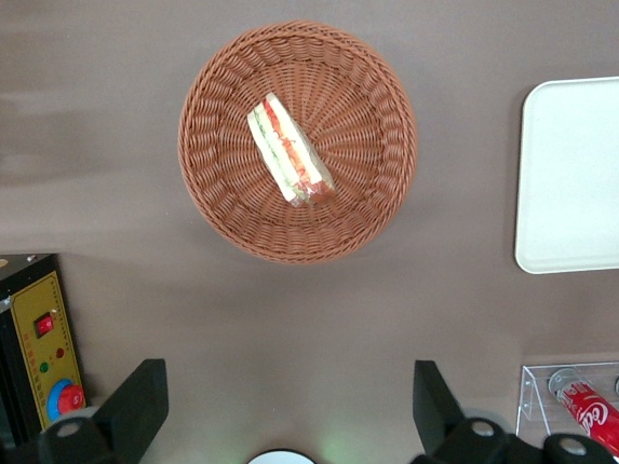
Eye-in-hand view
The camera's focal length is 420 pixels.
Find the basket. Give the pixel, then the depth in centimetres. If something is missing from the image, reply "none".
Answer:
<219, 97>, 52.8 cm
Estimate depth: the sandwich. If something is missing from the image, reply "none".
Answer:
about 47.0 cm
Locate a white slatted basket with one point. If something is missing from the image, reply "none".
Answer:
none
